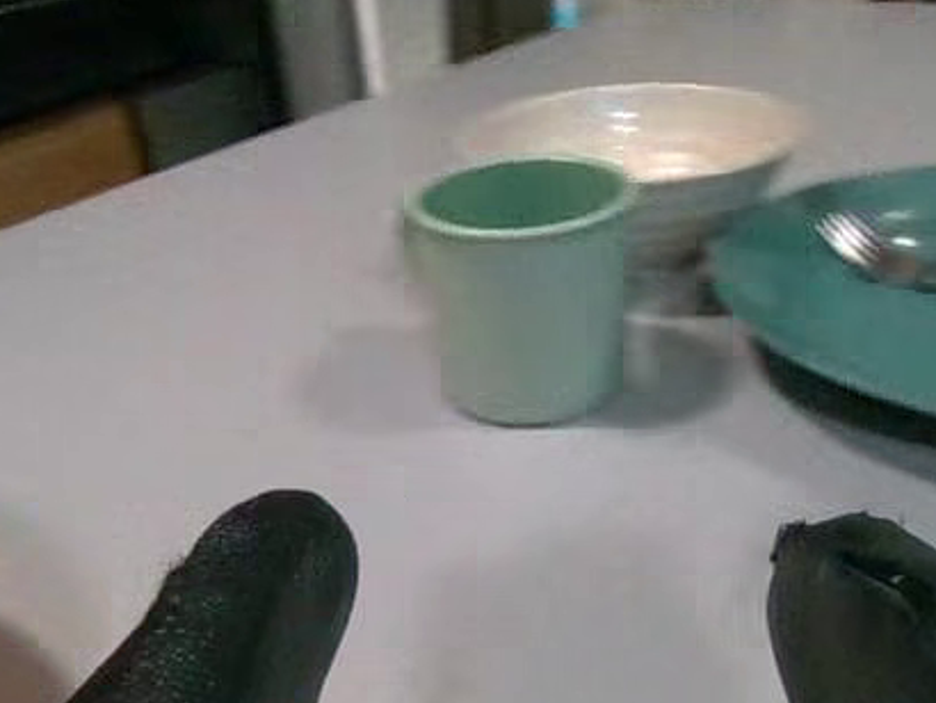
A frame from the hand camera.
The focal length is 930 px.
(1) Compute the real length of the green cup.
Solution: 11 cm
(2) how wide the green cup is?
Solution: 7 cm
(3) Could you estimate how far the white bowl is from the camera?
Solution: 48 cm
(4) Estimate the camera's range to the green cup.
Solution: 30 cm
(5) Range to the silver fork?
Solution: 40 cm
